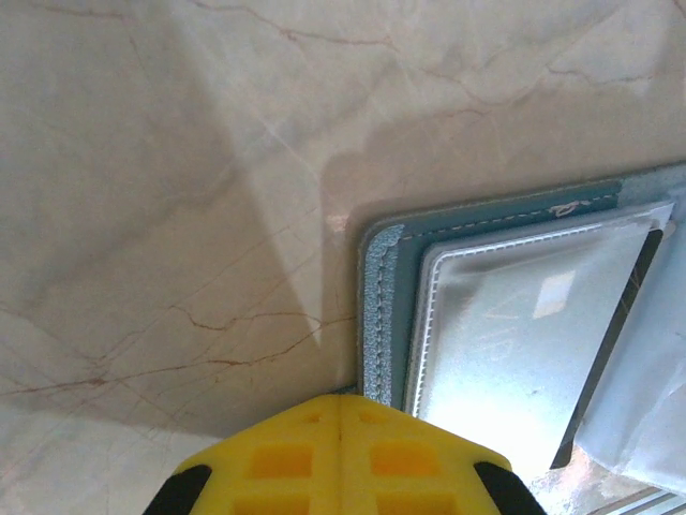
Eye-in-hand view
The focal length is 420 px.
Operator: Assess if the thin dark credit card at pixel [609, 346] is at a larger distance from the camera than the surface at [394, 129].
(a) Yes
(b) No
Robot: (a)
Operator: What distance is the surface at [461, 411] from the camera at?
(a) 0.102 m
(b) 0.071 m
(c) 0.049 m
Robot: (a)
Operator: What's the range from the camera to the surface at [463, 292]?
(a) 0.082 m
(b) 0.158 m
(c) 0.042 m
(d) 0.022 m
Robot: (a)
